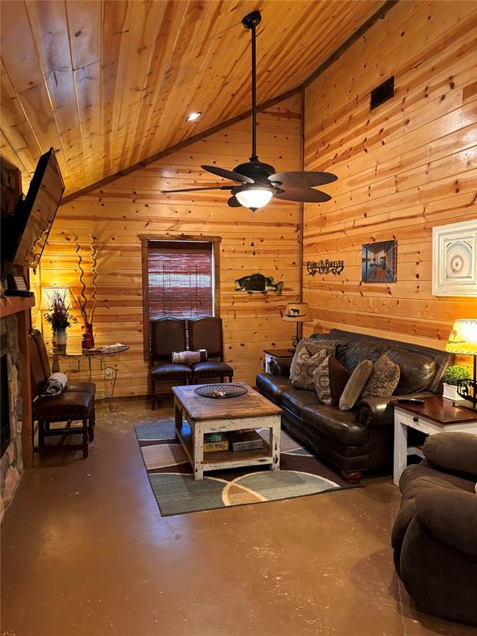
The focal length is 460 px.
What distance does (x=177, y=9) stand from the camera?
214 cm

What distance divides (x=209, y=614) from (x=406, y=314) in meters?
3.05

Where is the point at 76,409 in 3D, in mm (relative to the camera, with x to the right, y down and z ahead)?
(-1334, 754, 3779)

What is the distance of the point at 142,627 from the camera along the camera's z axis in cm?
198

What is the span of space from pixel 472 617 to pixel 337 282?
3.81 m

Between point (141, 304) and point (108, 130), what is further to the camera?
point (141, 304)

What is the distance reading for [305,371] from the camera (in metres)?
4.50

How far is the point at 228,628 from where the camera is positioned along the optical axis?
1976 mm

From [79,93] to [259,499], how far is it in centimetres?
272

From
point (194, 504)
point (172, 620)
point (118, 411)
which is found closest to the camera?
point (172, 620)

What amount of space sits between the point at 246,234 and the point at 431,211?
9.14 feet

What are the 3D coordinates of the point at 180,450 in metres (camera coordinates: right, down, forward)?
(-0.51, 1.18, 4.05)

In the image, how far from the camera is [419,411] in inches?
121

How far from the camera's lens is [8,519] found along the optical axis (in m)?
2.88

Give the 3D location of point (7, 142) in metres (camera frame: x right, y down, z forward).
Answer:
(-1.30, -0.99, 2.58)

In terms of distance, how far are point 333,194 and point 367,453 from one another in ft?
10.4

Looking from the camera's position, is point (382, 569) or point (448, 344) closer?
point (382, 569)

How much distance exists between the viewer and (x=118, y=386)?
5.80 m

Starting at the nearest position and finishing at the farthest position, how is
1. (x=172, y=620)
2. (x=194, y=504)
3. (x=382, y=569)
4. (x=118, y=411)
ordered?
(x=172, y=620) < (x=382, y=569) < (x=194, y=504) < (x=118, y=411)

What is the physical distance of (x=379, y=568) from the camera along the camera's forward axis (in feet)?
7.84

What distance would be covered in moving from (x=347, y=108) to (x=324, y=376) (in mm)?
3064

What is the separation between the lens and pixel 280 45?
408cm

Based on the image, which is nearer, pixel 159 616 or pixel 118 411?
pixel 159 616
